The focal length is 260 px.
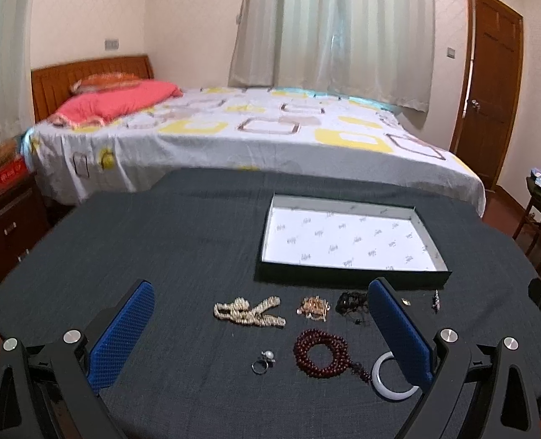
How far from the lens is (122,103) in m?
1.103

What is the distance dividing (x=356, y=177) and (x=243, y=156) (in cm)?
35.3

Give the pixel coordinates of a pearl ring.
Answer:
(263, 362)

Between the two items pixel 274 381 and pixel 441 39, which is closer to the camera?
pixel 274 381

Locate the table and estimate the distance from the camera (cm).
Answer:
(185, 240), 44.3 cm

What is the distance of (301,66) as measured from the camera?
177.5cm

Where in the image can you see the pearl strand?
(248, 311)

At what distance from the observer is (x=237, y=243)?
1.466 feet

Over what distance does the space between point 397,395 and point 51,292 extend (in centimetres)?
51.3

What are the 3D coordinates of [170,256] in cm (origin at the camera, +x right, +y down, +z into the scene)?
(-16.5, 6.3, 40.3)

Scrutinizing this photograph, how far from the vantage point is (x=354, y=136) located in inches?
33.28

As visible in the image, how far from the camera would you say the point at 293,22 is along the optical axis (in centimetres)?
157.1

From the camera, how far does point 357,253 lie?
1.427 ft

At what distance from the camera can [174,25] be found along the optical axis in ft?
5.619

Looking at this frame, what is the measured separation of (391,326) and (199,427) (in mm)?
231

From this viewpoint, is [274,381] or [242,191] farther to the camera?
[242,191]

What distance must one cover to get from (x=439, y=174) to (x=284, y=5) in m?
1.754

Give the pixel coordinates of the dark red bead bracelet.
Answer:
(319, 353)

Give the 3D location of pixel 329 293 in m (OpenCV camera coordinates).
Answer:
(0.087, 0.109, 0.361)

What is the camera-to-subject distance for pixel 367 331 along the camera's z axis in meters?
0.305

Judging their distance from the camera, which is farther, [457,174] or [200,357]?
[457,174]
